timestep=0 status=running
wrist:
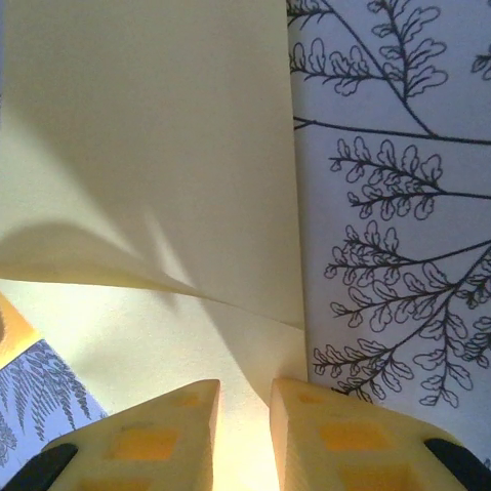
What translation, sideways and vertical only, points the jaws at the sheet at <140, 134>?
left by 26mm, up by 55mm

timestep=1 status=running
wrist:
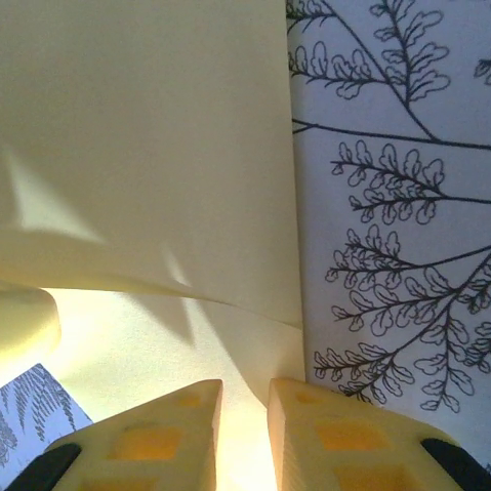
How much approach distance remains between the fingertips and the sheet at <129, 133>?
33mm

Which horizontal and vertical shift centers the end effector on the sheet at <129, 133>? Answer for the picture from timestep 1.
left by 30mm, up by 55mm

